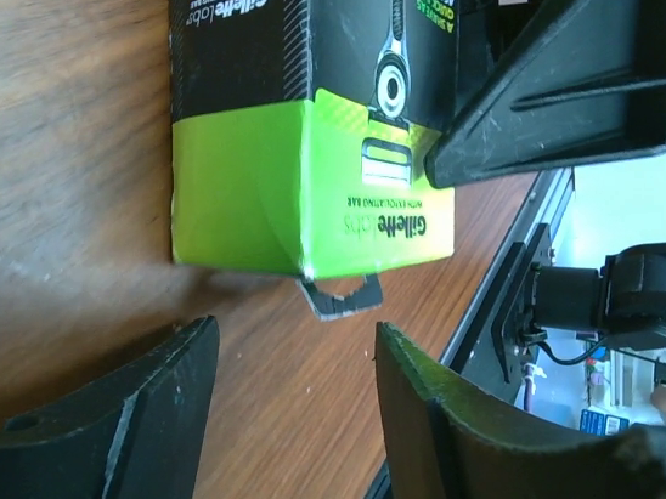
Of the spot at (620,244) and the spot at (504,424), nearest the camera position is the spot at (504,424).
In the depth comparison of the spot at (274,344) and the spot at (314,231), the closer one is the spot at (314,231).
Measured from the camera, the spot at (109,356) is 0.13 m away.
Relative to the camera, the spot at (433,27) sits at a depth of 0.17 m.
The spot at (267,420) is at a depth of 0.19 m.
